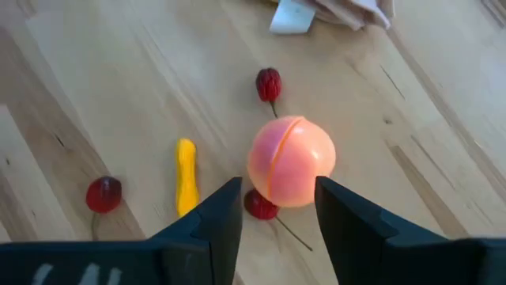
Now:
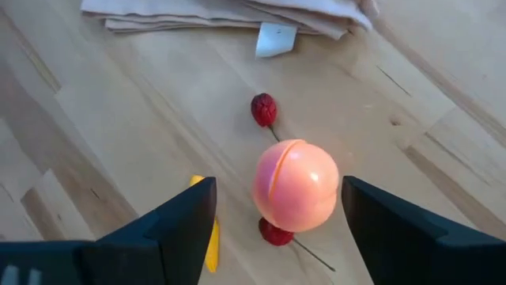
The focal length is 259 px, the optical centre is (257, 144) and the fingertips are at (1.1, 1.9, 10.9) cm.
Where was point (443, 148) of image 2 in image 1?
[424, 152]
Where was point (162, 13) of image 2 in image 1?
out of view
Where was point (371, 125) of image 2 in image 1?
[365, 119]
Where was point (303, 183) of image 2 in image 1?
[305, 159]
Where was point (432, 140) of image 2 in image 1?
[416, 143]
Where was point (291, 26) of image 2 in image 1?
[310, 8]
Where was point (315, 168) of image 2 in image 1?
[316, 146]
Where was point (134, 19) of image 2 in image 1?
out of view
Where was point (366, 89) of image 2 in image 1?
[367, 85]
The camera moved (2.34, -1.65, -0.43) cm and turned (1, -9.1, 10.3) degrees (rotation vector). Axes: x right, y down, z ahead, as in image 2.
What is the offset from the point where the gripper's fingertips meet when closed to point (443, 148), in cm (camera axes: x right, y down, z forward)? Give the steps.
In image 1: (424, 152)
Lens distortion: small
With the camera's turn undone = (424, 152) rotated by (-1, 9.1, -10.3) degrees = (488, 120)
Shift in x = 488 - 443 = 45 px
Pixels from centre = 488 - 257 = 231 px
Depth = (focal length * move right - pixels from centre * move ahead) / shift = (259 * 2.34 - 231 * (-0.43)) / 45 = (606.06 - (-99.33)) / 45 = 705.39 / 45 = 15.7 cm
Right of the camera = (x - centre x) * depth / focal length = (443 - 257) * 15.7 / 259 = 11.3 cm
Down from the camera = (y - centre y) * depth / focal length = (148 - 144) * 15.7 / 259 = 0.2 cm
From the fingertips = (right, down, depth) - fingertips = (11.3, 0.2, 15.7) - (1.1, 1.9, 10.9) = (10.2, -1.7, 4.8) cm
Would closing now pinch that exact spot? no
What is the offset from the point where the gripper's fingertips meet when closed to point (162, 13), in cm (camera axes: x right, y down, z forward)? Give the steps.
In image 1: out of view, so can't triangulate
Estimated depth ≈ 19.4 cm
Right of the camera = (x - centre x) * depth / focal length = (162 - 257) * 19.4 / 259 = -7.1 cm
Down from the camera = (y - centre y) * depth / focal length = (13 - 144) * 19.4 / 259 = -9.8 cm
From the fingertips = (right, down, depth) - fingertips = (-7.1, -9.8, 19.4) - (1.1, 1.9, 10.9) = (-8.2, -11.7, 8.5) cm
Would closing now pinch that exact spot? no
